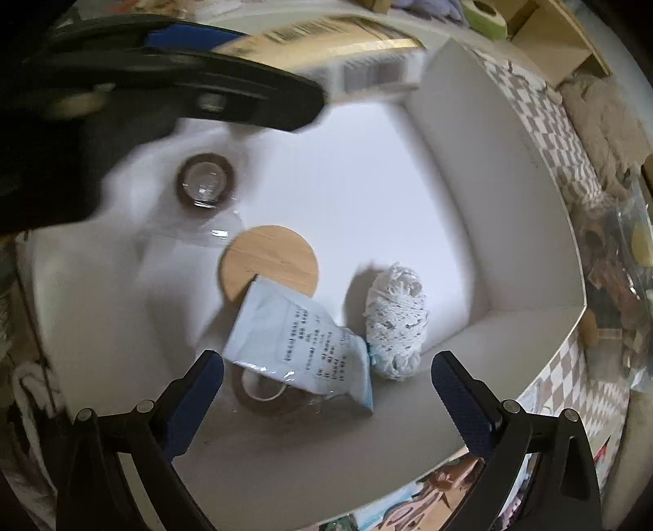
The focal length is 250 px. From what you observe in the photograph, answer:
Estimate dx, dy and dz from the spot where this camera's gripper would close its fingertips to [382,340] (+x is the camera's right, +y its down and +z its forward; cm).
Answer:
(3.5, 0.3, 3.4)

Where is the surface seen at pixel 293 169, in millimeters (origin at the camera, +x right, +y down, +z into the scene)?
(-30, -94, 197)

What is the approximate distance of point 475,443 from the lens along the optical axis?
6.3cm

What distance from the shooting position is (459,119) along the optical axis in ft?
0.577

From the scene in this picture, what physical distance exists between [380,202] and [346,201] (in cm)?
3.1

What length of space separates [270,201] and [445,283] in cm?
17.0

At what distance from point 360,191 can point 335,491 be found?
0.699 feet

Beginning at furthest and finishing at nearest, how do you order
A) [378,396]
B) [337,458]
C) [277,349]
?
1. [378,396]
2. [277,349]
3. [337,458]

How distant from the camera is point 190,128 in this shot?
16.9 cm

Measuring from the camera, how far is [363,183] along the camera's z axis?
210 mm

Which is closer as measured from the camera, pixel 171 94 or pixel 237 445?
pixel 171 94

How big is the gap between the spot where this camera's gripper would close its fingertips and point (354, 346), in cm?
3.8

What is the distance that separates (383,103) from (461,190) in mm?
130

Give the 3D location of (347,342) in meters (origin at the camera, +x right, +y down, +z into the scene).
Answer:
(0.012, 0.040, 0.162)

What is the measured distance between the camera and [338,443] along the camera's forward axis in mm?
120

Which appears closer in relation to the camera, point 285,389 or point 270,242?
point 285,389

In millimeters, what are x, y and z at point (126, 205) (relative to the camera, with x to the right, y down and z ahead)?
(-179, -67, 162)

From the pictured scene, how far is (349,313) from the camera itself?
0.636 ft

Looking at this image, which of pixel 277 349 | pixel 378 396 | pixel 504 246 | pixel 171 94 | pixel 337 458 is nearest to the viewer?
pixel 171 94

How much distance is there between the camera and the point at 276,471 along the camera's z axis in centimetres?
10.6

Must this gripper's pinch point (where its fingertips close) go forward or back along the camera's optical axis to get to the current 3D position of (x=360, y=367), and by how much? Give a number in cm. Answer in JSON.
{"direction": "forward", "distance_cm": 2.7}

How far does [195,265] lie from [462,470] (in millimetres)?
300

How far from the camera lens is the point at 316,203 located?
198 millimetres

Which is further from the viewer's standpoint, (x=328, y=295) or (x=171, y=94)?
(x=328, y=295)

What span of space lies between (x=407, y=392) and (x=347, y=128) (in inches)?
9.17

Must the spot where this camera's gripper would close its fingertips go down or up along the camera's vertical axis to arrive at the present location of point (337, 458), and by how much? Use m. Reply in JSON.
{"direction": "down", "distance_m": 0.054}

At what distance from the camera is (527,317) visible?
0.543 ft
